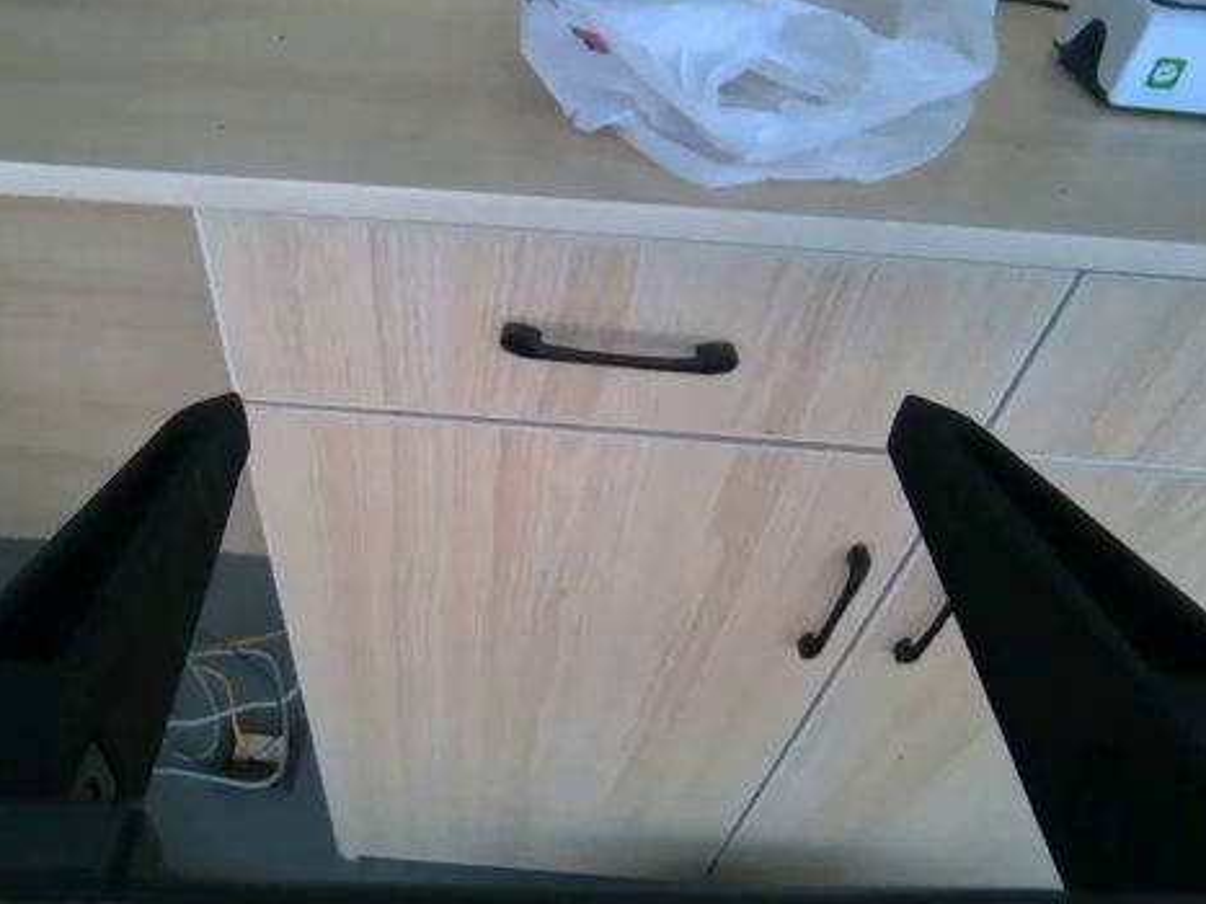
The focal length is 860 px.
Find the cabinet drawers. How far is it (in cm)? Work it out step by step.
Location: (411, 311)
Edges: (217, 305), (1020, 362)
Size in pixels = sqrt((1020 - 217)^2 + (362 - 305)^2) = 805 px
Actual size ≈ 43.9 cm
Distance = focal length * actual size / size in pixels = 860 * 43.9 / 805 = 46.9 cm
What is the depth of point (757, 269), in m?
0.43
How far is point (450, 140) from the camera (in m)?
0.45
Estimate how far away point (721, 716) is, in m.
0.75
